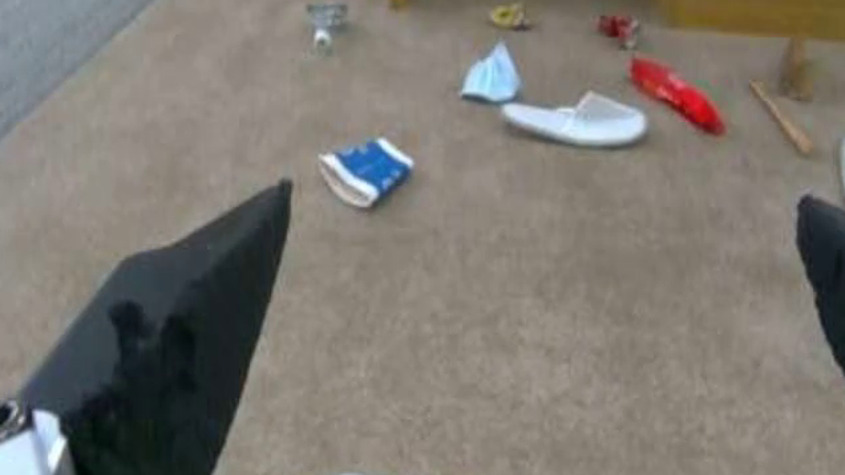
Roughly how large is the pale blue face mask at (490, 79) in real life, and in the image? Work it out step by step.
Physical size ≈ 9.4 cm
Opposite edges: (476, 62), (509, 100)
Size in the image = sqrt((509 - 476)^2 + (100 - 62)^2) = 50 px
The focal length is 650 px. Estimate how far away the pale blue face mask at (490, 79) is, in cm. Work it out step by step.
Distance = focal length * physical size / size in the image = 650 * 9.4 / 50 = 122.2 cm
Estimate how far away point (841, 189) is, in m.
1.085
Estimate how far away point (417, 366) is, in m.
0.745
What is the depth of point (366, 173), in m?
0.980
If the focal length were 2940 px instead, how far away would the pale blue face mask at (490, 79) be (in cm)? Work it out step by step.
Distance = focal length * physical size / size in the image = 2940 * 9.4 / 50 = 552.7 cm
